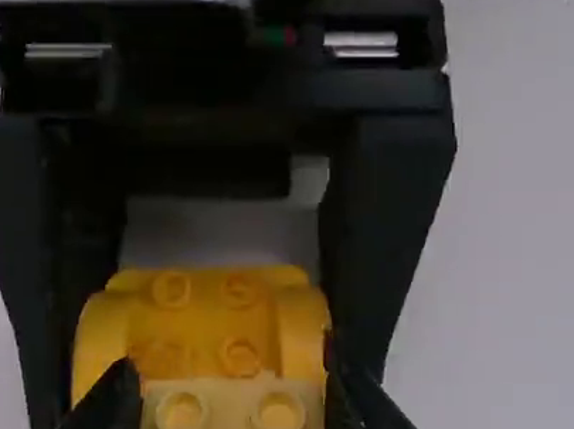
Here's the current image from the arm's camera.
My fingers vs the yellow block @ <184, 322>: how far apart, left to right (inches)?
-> Left by 0.4 in.
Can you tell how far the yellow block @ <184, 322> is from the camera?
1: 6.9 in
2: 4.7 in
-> 2
